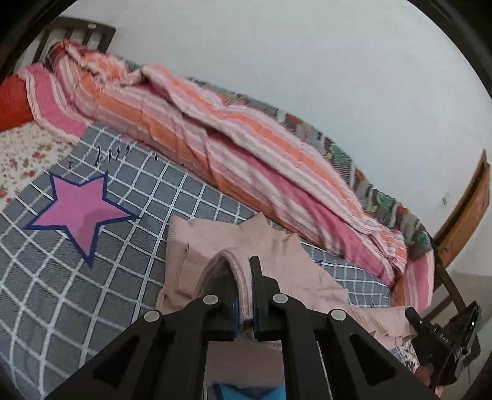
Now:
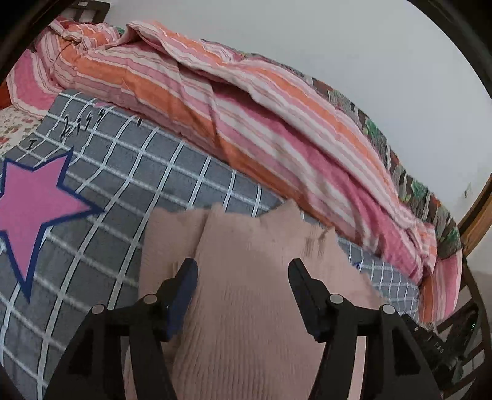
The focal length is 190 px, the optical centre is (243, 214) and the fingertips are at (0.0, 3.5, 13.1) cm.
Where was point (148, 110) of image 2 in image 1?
[160, 145]
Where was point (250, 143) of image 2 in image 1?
[232, 173]
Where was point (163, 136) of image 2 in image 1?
[174, 169]
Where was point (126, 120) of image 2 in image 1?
[146, 155]
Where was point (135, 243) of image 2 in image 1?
[159, 238]
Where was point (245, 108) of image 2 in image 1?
[229, 148]
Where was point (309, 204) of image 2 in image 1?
[277, 216]
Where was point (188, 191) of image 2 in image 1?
[191, 207]
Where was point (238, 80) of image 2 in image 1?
[224, 128]
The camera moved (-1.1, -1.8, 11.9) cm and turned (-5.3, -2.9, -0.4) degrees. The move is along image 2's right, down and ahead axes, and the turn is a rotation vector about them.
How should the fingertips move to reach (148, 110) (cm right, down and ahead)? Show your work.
In image 1: (160, 145)
Lens distortion: too large to triangulate
Depth by eye ≈ 23.5 cm
Right of the camera ≈ -14.6 cm
Down from the camera ≈ -16.1 cm
From the fingertips = (right, down, depth) − fingertips = (-14.6, -16.1, 23.5) − (0.0, 3.5, 13.1) = (-14.6, -19.6, 10.4) cm
Is that point where the fingertips would close? no
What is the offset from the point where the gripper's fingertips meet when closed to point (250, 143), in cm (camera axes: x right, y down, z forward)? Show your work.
In image 1: (232, 173)
Lens distortion: too large to triangulate
Depth by eye ≈ 26.3 cm
Right of the camera ≈ 1.0 cm
Down from the camera ≈ -10.2 cm
From the fingertips = (right, down, depth) − fingertips = (1.0, -10.2, 26.3) − (0.0, 3.5, 13.1) = (1.0, -13.7, 13.2) cm
Is that point where the fingertips would close? no
